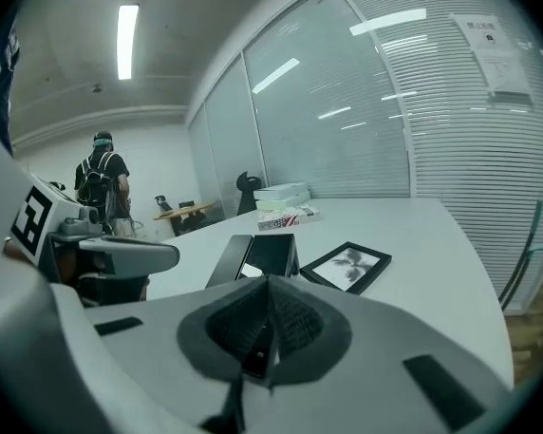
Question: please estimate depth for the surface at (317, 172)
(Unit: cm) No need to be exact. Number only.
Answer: 93

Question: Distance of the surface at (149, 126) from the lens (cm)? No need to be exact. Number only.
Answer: 209

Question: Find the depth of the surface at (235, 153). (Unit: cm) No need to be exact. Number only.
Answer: 154

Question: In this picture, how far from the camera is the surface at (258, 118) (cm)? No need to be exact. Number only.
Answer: 113

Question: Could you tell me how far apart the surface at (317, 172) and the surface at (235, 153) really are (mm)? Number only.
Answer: 1048

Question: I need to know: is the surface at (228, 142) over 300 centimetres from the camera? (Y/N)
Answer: N

